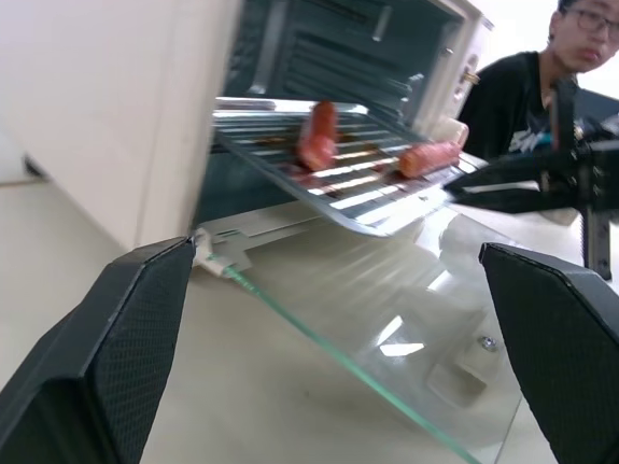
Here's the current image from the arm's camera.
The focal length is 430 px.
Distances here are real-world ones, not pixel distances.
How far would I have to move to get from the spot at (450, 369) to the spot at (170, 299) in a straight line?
Roughly 21.4 centimeters.
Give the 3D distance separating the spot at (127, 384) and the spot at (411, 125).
Roughly 41.7 centimeters.
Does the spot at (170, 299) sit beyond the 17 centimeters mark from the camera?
No.
